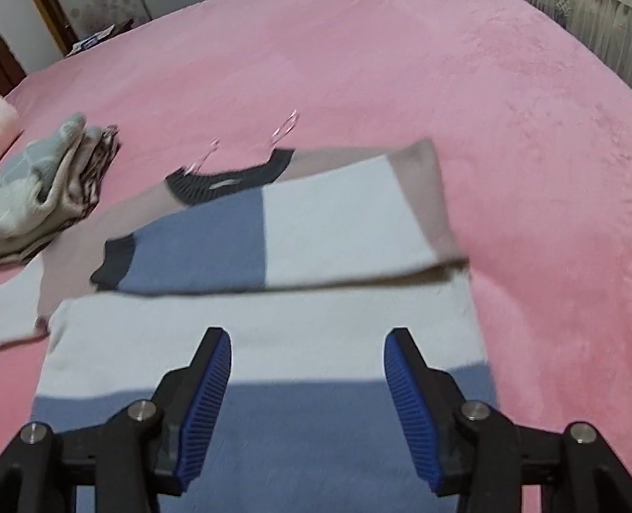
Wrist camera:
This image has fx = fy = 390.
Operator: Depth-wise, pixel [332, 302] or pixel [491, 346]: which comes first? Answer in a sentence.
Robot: Pixel [491, 346] is in front.
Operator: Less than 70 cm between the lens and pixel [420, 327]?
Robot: yep
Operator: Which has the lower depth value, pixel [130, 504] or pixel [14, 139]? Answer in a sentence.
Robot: Pixel [130, 504] is nearer the lens.
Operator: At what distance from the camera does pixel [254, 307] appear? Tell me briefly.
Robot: Roughly 34.1 cm.
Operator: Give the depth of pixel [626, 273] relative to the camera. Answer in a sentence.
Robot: The camera is 26.9 cm from pixel [626, 273].
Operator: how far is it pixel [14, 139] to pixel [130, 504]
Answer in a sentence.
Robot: I'd say 134.3 cm.
